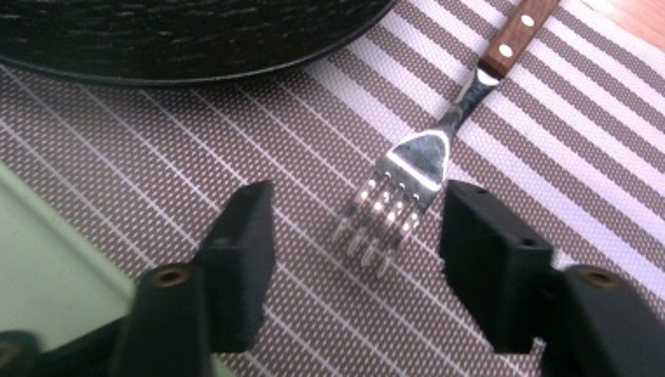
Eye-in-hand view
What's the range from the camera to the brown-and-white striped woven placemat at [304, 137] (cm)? 13.6
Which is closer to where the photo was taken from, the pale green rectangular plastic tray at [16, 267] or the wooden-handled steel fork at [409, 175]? pale green rectangular plastic tray
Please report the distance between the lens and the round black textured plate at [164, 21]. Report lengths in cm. 12.7
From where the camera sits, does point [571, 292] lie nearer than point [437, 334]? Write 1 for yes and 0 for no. 1
